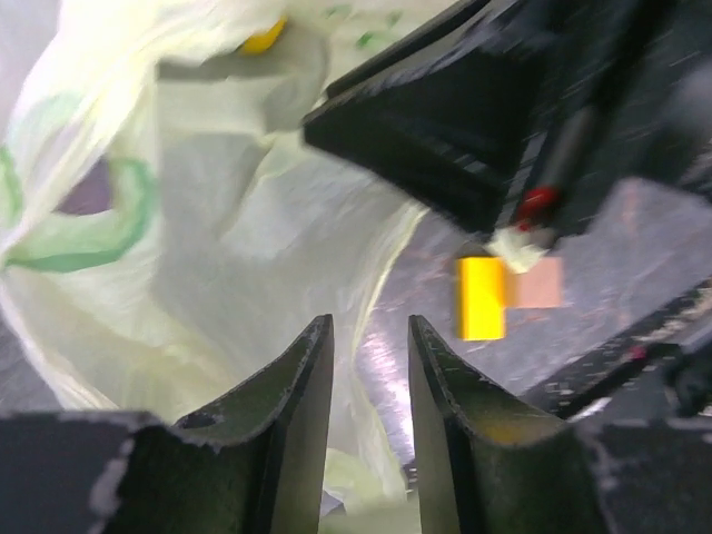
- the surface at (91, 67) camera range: 17.6 cm
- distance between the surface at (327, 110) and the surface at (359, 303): 14.1 cm
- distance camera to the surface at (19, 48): 24.0 cm
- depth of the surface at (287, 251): 27.4 cm
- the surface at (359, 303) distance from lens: 28.2 cm
